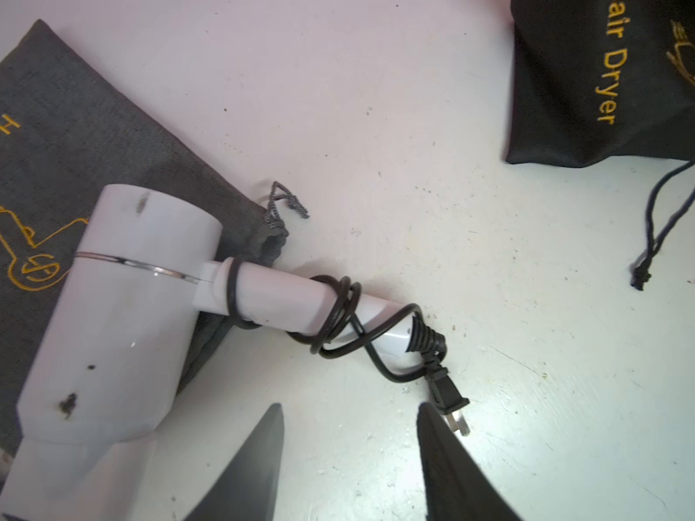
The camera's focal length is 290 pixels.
<question>Gust hitting the grey pouch at (46, 136) on its centre-facing side: would it move left or right in the photo?
Options: right | left</question>
<answer>left</answer>
<question>Suppose the black pouch at (640, 78) is pushed on its right side, camera view. Does it slide toward the grey pouch at (46, 136)?
Options: no | yes</question>
<answer>yes</answer>
